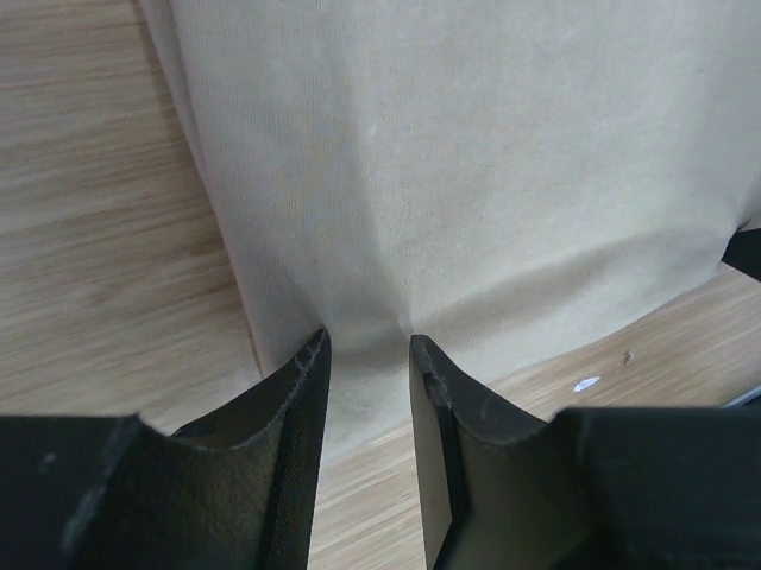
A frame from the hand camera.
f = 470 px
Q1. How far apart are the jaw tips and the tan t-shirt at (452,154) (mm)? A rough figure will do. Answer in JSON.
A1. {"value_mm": 64}

